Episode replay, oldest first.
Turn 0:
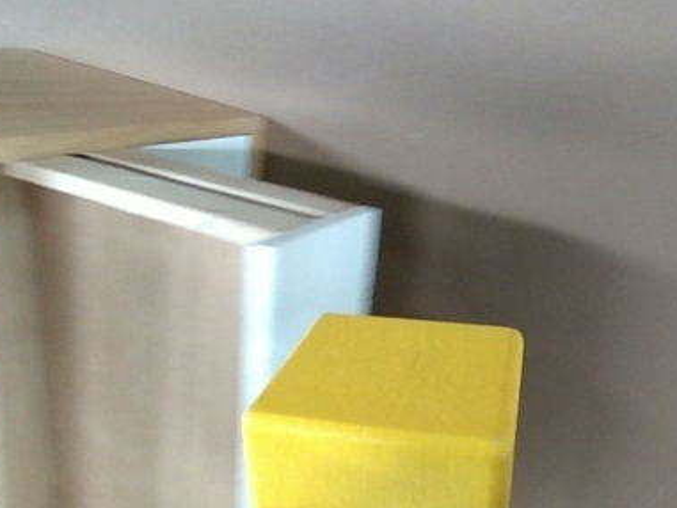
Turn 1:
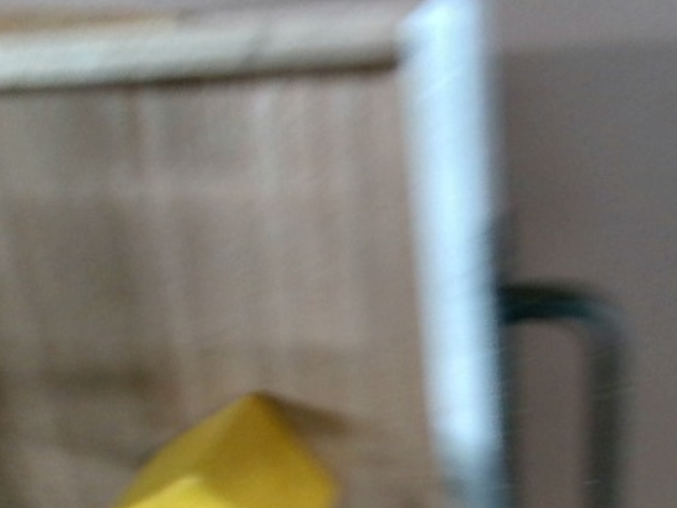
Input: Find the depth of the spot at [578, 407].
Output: Around 13.4 inches.
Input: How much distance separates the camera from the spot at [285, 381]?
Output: Somewhere near 9.7 inches.
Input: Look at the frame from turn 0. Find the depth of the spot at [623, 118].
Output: About 13.8 inches from the camera.
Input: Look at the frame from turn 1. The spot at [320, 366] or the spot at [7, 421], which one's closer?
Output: The nearer one is the spot at [320, 366].
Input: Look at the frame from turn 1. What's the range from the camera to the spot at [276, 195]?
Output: The spot at [276, 195] sits about 8.9 inches away.
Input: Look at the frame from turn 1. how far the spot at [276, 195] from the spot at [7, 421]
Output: Roughly 6.3 inches in a straight line.
